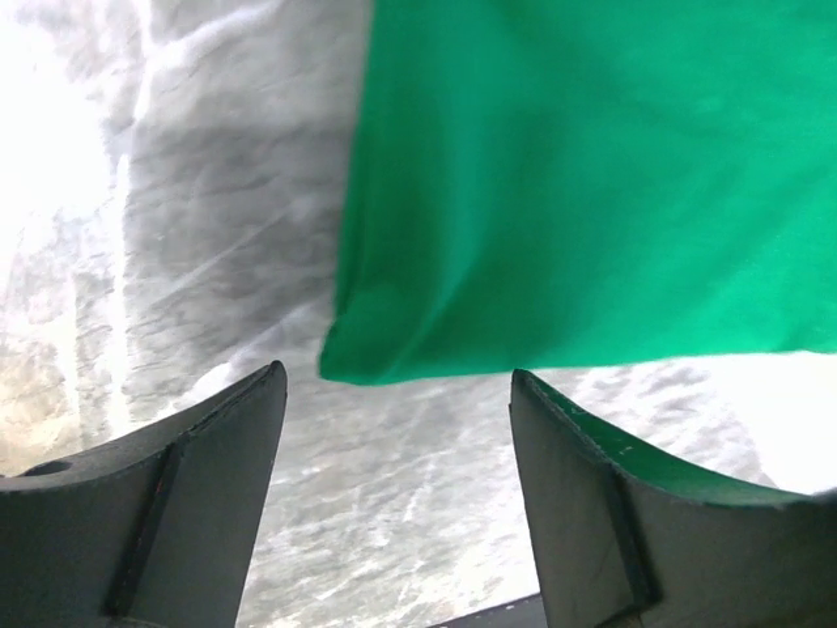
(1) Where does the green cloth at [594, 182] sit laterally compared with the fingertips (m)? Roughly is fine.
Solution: Right 0.06 meters
